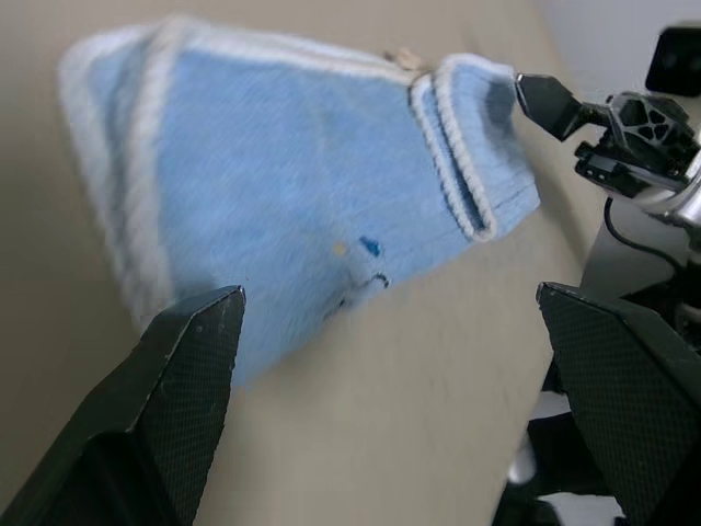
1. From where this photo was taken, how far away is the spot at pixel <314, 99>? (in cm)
Its depth is about 18.4 cm.
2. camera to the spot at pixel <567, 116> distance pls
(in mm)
Around 290 mm.
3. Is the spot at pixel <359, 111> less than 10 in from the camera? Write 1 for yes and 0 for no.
1
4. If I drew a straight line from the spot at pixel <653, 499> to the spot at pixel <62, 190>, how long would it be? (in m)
Close to 0.138 m.
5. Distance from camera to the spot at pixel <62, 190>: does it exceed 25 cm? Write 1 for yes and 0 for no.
0
